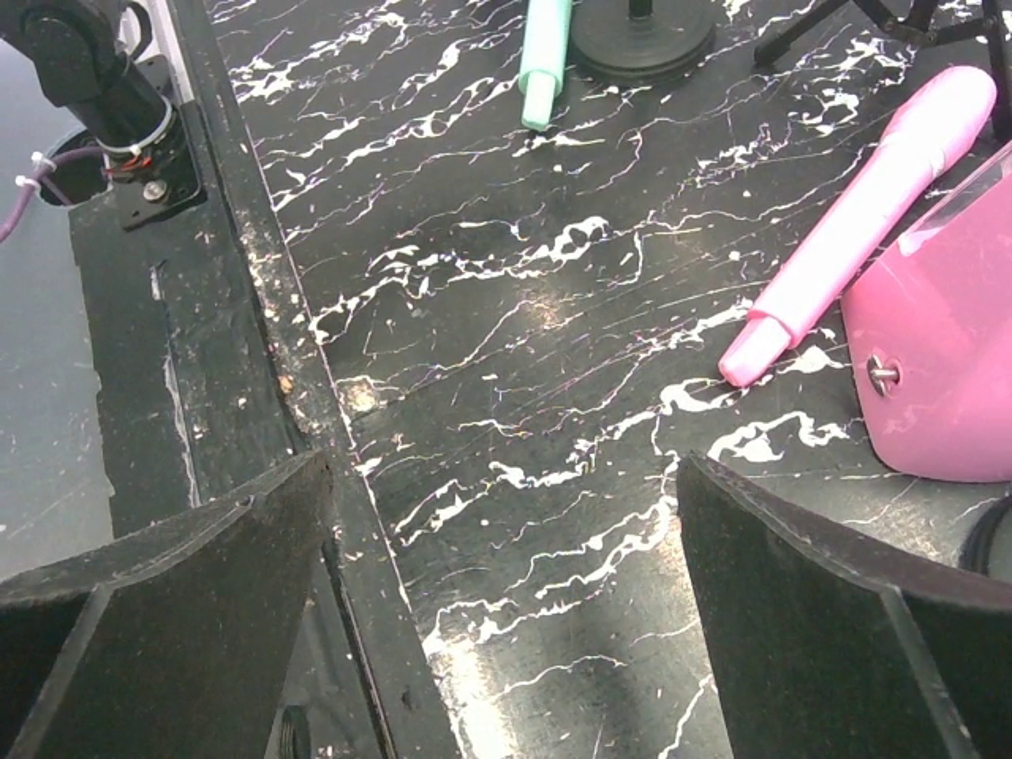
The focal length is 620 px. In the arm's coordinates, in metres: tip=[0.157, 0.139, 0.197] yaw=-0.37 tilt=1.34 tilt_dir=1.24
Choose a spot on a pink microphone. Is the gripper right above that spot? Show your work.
Pink microphone: at (940, 122)
Where the gripper would land: (563, 590)
Error right in the picture ≈ 0.224 m
Error up in the picture ≈ 0.238 m
Picture right, in the arm's axes = (cos(yaw), sin(yaw)) = (cos(-0.37), sin(-0.37)) = (0.932, -0.362)
Picture up, in the arm's axes = (-sin(yaw), cos(yaw)) = (0.362, 0.932)
Move = error right × picture right + error up × picture up = 0.224 × (0.932, -0.362) + 0.238 × (0.362, 0.932) = (0.295, 0.141) m
Target = tip + move = (0.157, 0.139) + (0.295, 0.141) = (0.452, 0.280) m
Distance to move = √(0.295² + 0.141²) = 0.327 m
Lined up (within 0.02 m)? 0.327 ≥ 0.02, so no
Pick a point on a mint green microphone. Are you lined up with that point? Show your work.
Mint green microphone: at (546, 32)
Where the gripper would land: (563, 590)
Error right in the picture ≈ 0.006 m, after correcting for the viewing angle (in raw pixels, the point is left of the landing spot)
Error up in the picture ≈ 0.381 m
Picture right, in the arm's axes = (cos(yaw), sin(yaw)) = (cos(-0.37), sin(-0.37)) = (0.932, -0.362)
Picture up, in the arm's axes = (-sin(yaw), cos(yaw)) = (0.362, 0.932)
Move = error right × picture right + error up × picture up = 0.006 × (0.932, -0.362) + 0.381 × (0.362, 0.932) = (0.144, 0.353) m
Target = tip + move = (0.157, 0.139) + (0.144, 0.353) = (0.301, 0.492) m
Distance to move = √(0.144² + 0.353²) = 0.381 m
Lined up (within 0.02 m)? 0.381 ≥ 0.02, so no
